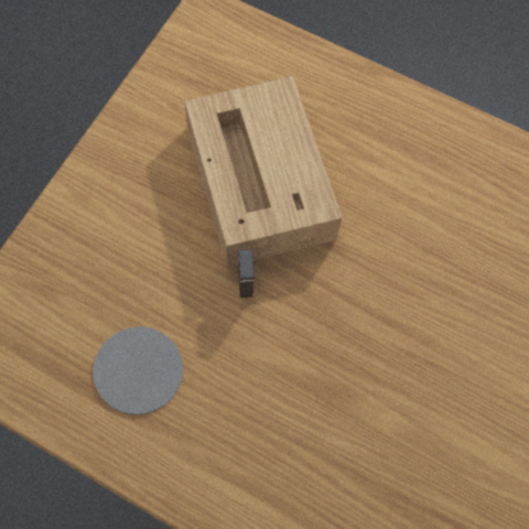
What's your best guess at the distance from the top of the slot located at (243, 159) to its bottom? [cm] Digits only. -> 3.4
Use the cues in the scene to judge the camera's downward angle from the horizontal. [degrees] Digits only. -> 67
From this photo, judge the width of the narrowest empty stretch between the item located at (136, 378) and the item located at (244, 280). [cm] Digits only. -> 9.2
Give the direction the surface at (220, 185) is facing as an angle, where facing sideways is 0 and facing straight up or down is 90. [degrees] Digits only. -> 90
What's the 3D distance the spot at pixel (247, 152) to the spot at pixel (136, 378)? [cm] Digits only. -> 29.9
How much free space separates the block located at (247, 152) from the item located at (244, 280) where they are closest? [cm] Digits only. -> 0.8
